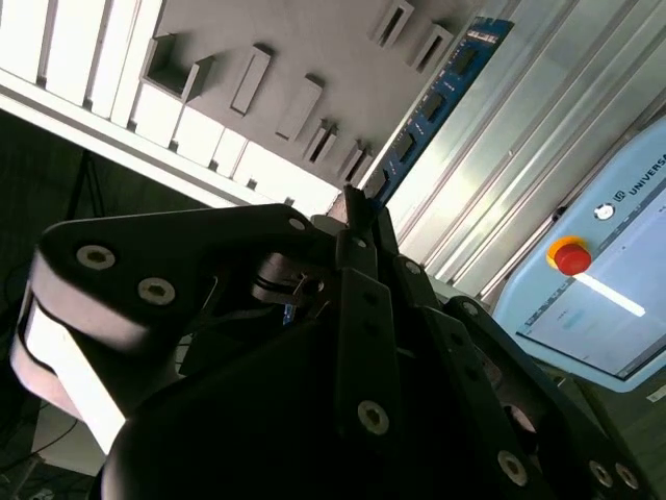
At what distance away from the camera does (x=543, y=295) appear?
42.0 centimetres

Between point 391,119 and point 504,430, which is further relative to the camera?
point 391,119

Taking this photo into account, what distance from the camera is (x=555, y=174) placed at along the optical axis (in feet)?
1.270

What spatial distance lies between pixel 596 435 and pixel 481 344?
1.30 inches

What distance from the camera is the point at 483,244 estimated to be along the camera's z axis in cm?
42.8

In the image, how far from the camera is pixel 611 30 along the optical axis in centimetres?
32.5

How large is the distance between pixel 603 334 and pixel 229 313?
18.88 inches

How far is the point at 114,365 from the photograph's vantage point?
7.0 centimetres

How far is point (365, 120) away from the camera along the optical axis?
0.360 meters

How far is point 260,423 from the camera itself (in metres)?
0.064

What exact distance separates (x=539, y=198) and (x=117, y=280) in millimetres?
410

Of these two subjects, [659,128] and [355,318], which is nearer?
[355,318]

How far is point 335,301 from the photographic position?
3.67 inches

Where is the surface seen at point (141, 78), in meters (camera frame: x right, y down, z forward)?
(-0.144, -0.127, 0.309)

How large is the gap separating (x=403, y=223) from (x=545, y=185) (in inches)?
5.51

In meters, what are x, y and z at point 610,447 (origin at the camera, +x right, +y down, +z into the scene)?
(0.063, 0.046, 0.093)

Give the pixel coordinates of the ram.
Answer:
(435, 104)

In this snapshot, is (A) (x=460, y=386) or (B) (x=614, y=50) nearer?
(A) (x=460, y=386)
